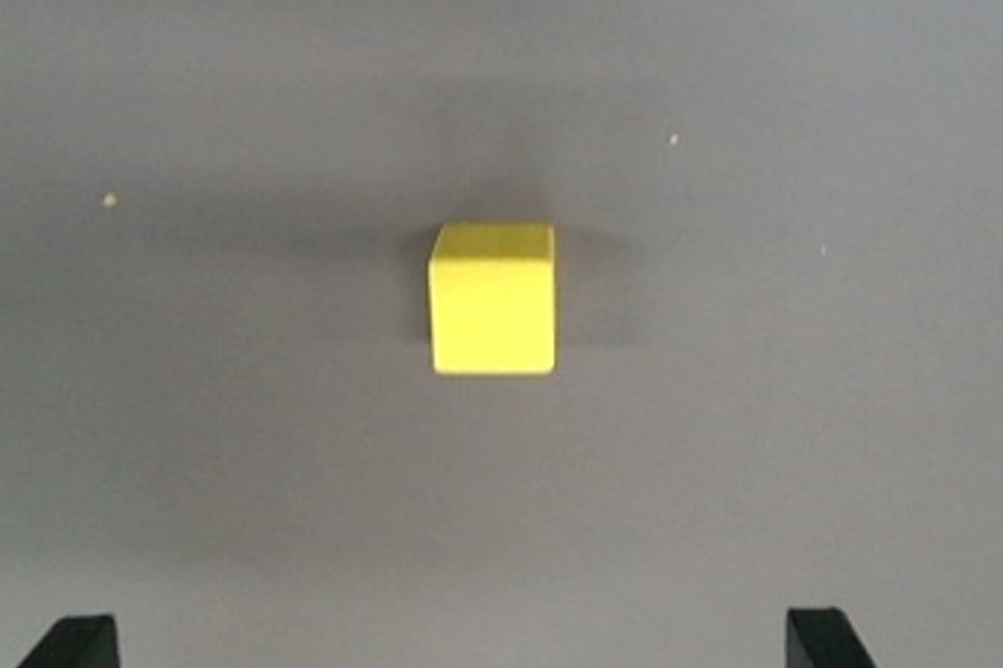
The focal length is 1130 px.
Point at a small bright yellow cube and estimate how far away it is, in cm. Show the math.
Pixel: (494, 272)
Opposite edges: (492, 226), (492, 371)
Apparent size = 371 - 226 = 145 px
Physical size ≈ 6.1 cm
Depth = focal length · physical size / apparent size = 1130 · 6.1 / 145 = 47.5 cm
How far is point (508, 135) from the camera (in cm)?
48.2
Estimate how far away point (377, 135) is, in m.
0.48
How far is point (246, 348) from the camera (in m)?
0.52
